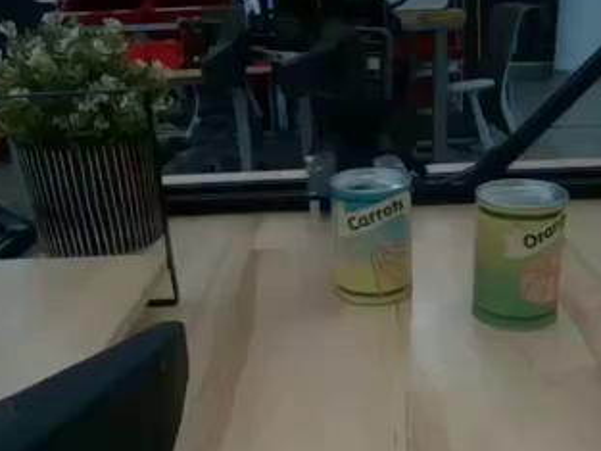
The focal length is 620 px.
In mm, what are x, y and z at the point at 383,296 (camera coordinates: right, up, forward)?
(69, -59, 511)

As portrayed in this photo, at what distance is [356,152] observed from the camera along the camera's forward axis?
2.326 ft

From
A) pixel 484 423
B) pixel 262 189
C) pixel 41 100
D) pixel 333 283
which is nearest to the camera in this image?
pixel 484 423

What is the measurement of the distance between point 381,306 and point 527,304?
0.119 metres

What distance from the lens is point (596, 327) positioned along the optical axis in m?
0.450

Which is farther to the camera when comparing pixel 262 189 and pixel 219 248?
pixel 262 189

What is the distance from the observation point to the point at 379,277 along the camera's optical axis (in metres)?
0.506

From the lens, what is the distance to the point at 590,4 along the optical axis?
4935 millimetres

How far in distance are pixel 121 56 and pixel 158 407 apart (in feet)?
1.972

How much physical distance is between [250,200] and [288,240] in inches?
4.81

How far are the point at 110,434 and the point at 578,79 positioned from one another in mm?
727

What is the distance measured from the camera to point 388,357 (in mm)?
437

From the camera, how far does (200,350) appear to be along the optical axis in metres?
0.468

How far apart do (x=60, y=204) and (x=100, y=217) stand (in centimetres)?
4.1

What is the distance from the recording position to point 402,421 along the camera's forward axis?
0.370 meters

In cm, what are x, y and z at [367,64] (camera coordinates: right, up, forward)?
(5.7, 13.5, 52.5)

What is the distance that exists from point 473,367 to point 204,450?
18.5 centimetres

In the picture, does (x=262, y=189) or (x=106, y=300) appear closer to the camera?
(x=106, y=300)

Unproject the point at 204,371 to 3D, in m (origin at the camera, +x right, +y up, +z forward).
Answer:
(-0.067, -0.103, 0.442)

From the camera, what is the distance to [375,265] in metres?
0.504

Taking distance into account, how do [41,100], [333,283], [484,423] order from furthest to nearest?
[41,100]
[333,283]
[484,423]

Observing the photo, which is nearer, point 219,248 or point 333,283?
point 333,283

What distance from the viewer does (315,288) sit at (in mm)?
551
